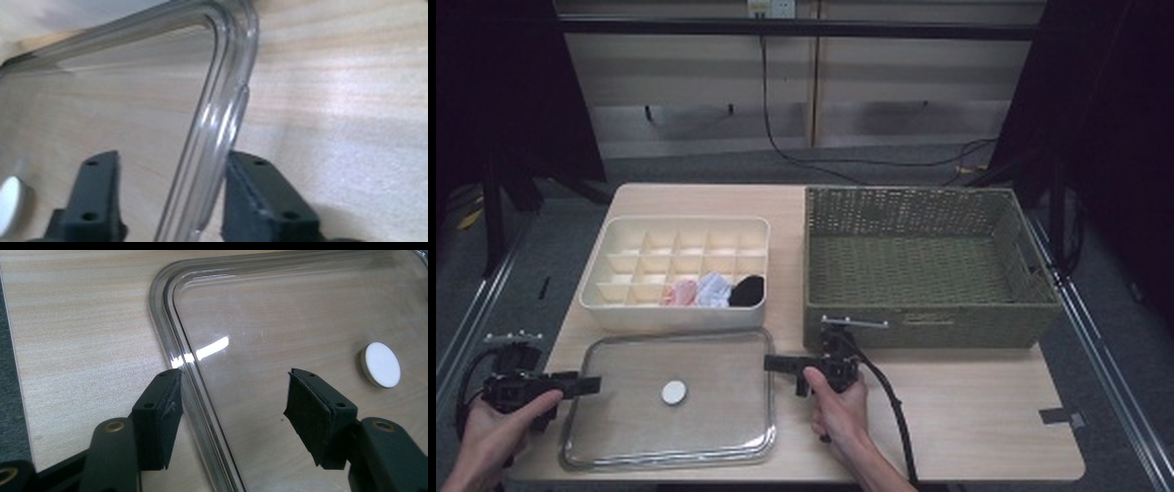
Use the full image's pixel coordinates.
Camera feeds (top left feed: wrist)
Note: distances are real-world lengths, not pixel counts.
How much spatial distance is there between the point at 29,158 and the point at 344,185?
0.187 m

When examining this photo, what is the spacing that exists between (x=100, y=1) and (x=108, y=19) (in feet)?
0.073

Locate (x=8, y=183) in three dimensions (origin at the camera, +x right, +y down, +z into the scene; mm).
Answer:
(-118, 35, 222)

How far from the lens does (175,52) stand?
0.571 feet

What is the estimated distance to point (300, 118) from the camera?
0.408 feet

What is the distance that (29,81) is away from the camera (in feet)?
0.918

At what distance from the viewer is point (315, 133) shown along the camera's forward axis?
119 mm

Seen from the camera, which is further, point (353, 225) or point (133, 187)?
point (133, 187)

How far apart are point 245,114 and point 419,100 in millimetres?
42

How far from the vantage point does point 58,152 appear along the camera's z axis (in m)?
0.211

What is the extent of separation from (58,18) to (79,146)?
0.267 feet

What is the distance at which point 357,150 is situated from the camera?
0.110 meters

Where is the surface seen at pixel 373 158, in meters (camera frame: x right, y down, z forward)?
(0.037, 0.009, 0.107)

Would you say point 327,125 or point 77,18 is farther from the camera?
point 77,18

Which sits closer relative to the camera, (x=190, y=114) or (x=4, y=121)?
(x=190, y=114)

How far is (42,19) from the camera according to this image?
243mm

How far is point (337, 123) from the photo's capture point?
11.6cm
